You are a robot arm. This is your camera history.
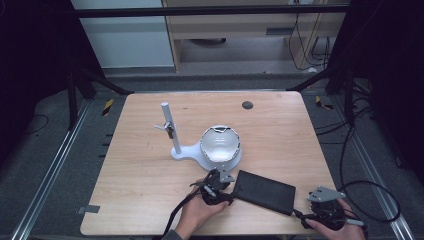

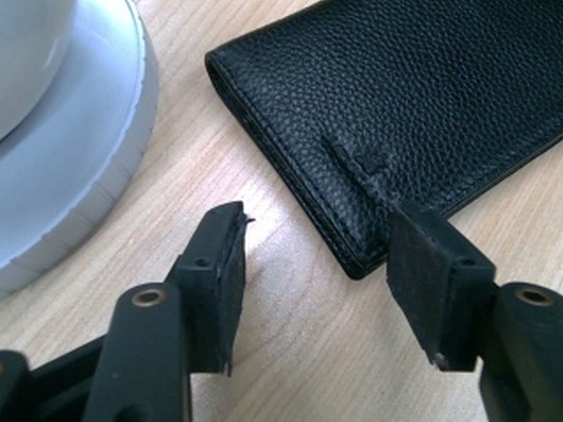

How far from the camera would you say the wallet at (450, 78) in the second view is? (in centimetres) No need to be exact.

13 centimetres

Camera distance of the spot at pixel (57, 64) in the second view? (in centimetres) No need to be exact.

11 centimetres

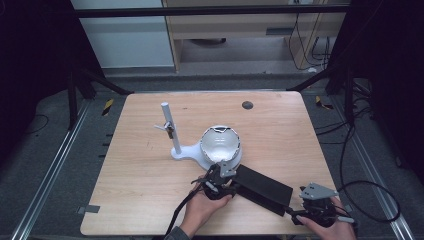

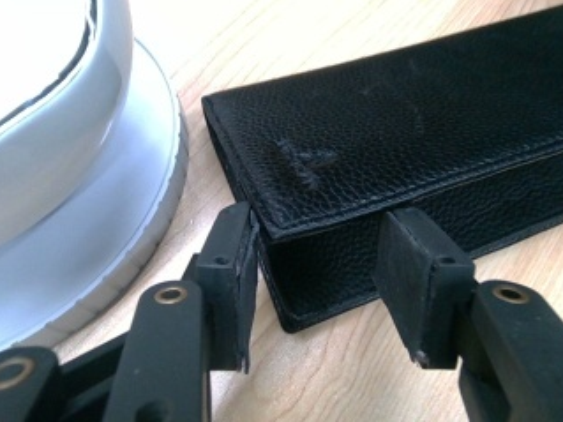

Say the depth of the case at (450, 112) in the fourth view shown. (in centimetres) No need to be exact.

13 centimetres

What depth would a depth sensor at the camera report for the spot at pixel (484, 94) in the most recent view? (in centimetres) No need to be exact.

13 centimetres

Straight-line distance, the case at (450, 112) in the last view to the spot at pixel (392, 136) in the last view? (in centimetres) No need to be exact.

3 centimetres

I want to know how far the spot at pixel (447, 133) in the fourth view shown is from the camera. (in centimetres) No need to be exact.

12 centimetres

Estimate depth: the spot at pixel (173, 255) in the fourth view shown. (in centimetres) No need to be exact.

14 centimetres

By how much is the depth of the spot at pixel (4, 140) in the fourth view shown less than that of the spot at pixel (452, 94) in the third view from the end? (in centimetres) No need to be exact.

6 centimetres

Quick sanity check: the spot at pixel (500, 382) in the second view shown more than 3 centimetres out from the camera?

yep

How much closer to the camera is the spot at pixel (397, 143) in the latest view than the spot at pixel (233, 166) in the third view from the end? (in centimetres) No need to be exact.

2 centimetres

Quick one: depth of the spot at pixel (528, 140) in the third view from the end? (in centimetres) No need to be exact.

13 centimetres

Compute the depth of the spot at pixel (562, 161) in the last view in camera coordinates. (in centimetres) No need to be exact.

14 centimetres

